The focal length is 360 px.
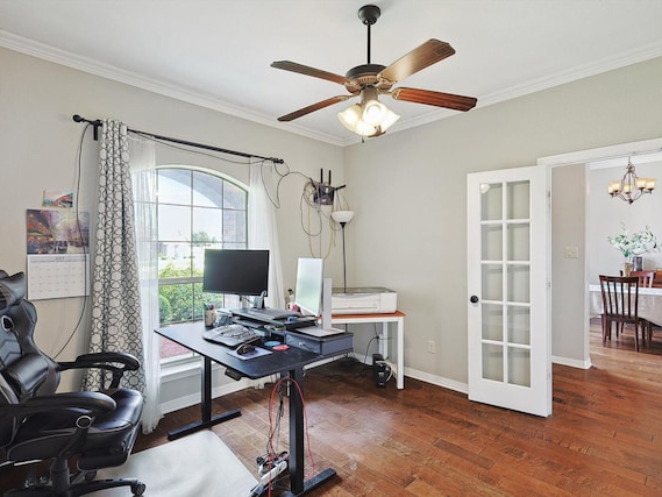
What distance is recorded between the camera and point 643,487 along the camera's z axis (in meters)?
2.00

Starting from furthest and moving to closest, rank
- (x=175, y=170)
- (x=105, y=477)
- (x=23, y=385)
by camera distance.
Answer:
(x=175, y=170), (x=105, y=477), (x=23, y=385)

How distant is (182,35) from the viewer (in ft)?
7.50

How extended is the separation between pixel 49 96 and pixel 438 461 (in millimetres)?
3504

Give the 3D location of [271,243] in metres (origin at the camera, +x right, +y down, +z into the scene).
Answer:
(-0.58, -0.05, 3.57)

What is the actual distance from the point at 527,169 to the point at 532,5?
49.3 inches

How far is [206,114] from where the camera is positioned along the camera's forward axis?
3.24 meters

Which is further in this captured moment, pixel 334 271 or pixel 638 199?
pixel 638 199

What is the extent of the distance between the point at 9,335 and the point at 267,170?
234 centimetres

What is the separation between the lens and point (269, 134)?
3700mm

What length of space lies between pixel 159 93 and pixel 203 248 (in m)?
1.33

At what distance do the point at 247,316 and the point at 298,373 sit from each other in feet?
2.72

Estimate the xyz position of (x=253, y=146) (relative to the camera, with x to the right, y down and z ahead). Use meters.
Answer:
(-0.76, -1.00, 3.57)

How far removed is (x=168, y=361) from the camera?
314 cm

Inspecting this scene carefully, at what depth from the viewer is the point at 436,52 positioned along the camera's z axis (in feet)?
5.09

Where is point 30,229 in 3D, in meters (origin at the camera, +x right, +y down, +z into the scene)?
(-1.94, -0.12, 2.39)

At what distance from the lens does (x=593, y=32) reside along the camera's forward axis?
7.21ft

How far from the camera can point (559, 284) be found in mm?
4170

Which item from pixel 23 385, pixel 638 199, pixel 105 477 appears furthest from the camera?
pixel 638 199

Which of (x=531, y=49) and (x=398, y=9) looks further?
(x=531, y=49)

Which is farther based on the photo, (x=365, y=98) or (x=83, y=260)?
(x=83, y=260)

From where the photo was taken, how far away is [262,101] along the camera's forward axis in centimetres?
329

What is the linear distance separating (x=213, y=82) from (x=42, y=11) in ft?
3.57
